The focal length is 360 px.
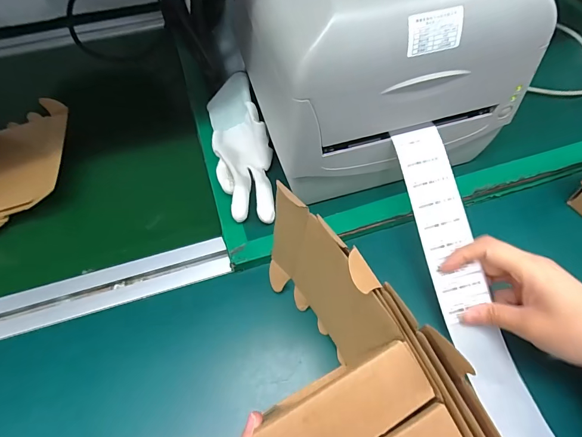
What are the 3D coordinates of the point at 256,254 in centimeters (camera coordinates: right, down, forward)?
(-3.2, 3.3, 33.6)

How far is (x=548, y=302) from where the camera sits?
0.820ft

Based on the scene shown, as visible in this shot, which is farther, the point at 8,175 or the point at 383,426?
the point at 8,175

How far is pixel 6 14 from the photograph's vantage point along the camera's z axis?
0.49 m

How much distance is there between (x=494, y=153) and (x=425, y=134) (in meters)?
0.15

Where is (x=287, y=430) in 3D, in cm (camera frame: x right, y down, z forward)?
(-0.1, 8.8, 15.1)

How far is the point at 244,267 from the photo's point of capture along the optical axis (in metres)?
0.34

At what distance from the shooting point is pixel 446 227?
0.30m

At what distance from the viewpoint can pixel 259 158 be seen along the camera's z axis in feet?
1.24

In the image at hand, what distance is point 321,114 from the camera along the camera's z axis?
0.854 ft

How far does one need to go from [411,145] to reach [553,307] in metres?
0.16

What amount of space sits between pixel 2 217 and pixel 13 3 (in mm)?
322

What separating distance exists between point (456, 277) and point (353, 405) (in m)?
0.18

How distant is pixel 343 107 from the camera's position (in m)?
0.26

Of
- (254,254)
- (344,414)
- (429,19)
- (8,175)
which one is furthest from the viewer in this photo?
(8,175)

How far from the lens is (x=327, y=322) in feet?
0.98

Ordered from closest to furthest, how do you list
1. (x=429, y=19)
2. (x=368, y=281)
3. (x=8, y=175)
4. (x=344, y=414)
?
1. (x=344, y=414)
2. (x=368, y=281)
3. (x=429, y=19)
4. (x=8, y=175)

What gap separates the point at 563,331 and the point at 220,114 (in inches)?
14.14

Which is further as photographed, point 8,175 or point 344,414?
point 8,175

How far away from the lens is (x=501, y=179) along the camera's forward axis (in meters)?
0.37

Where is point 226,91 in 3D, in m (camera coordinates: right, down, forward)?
(-0.072, -0.140, 0.400)

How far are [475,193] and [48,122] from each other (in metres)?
0.48

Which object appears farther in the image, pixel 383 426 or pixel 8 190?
pixel 8 190
